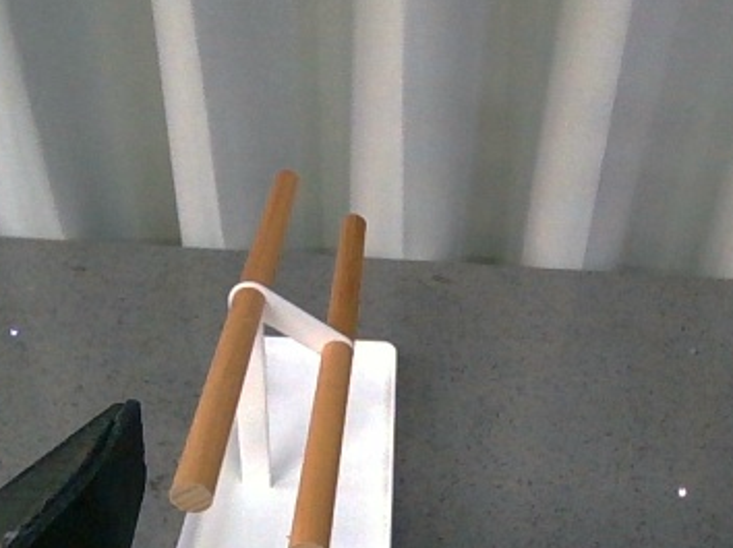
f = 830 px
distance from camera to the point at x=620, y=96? 23.0 inches
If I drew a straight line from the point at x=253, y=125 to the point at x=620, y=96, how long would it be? 10.8 inches
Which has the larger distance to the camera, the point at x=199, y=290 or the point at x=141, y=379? the point at x=199, y=290
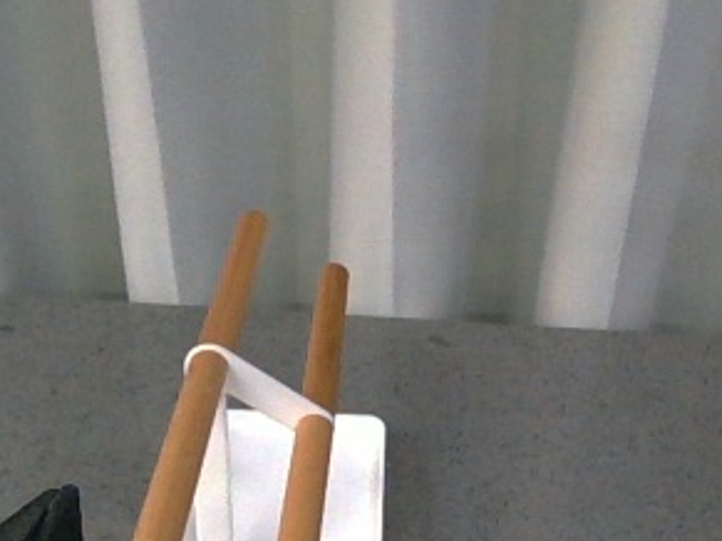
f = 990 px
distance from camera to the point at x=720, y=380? 24.7 inches
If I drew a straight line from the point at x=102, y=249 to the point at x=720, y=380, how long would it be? 17.0 inches
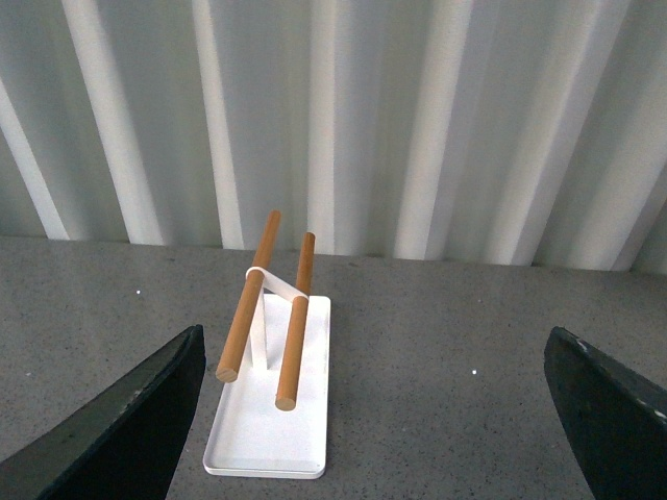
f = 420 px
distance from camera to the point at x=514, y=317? 22.1 inches
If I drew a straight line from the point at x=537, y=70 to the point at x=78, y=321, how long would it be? 26.2 inches
